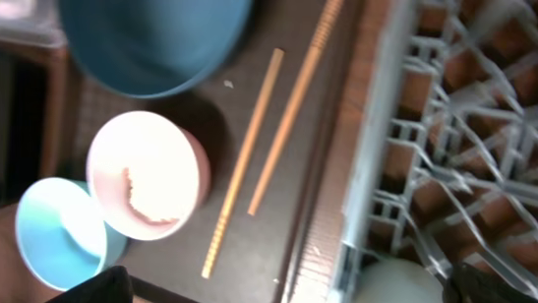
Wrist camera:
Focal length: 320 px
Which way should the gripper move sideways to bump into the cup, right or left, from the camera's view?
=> Left
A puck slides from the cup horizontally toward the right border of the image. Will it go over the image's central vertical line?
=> Yes
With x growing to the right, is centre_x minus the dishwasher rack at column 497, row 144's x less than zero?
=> Yes
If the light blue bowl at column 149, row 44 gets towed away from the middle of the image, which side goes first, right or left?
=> Left
